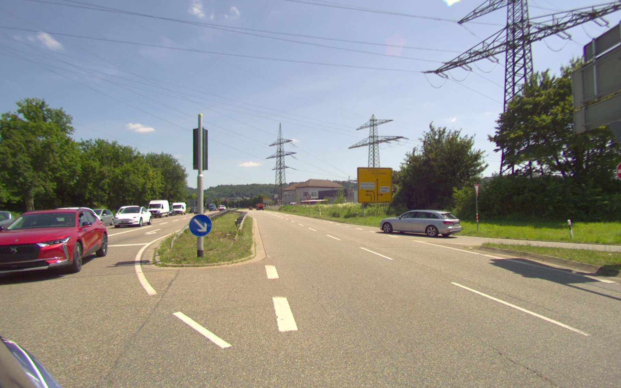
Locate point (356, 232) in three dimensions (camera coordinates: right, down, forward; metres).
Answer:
(2.78, 2.27, 20.60)

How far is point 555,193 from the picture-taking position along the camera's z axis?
892 inches

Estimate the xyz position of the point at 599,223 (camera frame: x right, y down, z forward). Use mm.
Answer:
(17264, 1704, 20646)

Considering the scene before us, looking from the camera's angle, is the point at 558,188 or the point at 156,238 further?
the point at 558,188

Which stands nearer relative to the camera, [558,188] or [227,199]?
[558,188]

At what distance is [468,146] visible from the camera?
32808 mm

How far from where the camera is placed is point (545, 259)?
9.91m

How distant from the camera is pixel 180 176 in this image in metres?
78.5

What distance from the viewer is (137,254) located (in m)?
10.5

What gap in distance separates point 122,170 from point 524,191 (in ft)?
148

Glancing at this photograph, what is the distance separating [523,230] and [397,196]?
888 inches

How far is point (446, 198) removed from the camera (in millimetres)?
31982

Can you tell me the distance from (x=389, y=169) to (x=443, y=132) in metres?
7.08

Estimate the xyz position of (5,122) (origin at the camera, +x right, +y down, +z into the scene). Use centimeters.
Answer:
(-3481, -793, 3901)

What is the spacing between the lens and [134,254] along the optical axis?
1066 cm

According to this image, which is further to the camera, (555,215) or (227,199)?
(227,199)

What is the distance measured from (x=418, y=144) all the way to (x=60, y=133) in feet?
138

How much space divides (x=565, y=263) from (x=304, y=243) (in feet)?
28.2

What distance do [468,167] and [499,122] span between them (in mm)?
5384

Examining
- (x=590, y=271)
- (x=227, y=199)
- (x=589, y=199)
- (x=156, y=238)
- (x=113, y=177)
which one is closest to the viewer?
(x=590, y=271)

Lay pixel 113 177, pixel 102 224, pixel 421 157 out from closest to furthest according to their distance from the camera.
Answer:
1. pixel 102 224
2. pixel 421 157
3. pixel 113 177

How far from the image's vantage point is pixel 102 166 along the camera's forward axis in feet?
164

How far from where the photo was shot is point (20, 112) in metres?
40.6
